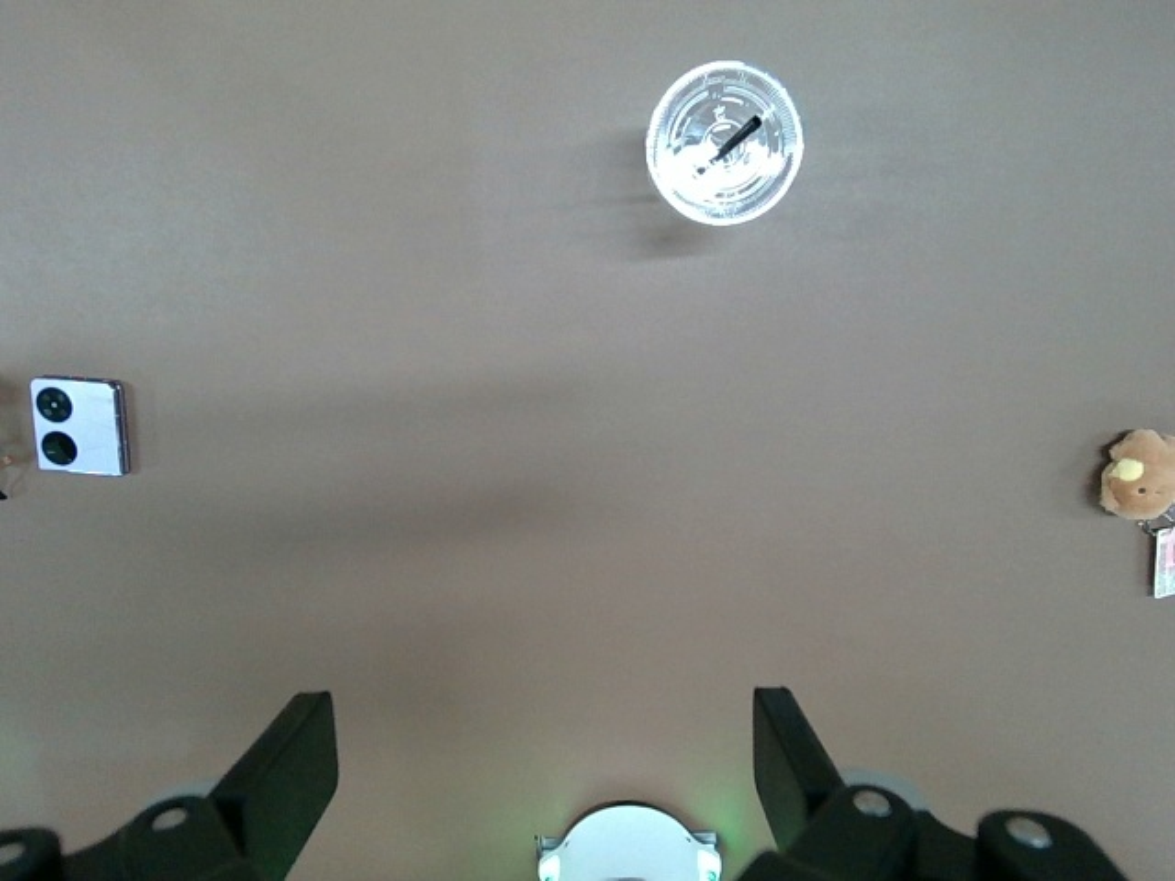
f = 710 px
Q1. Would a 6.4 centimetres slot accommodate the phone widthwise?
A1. no

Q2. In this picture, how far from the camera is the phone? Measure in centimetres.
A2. around 62.3 centimetres

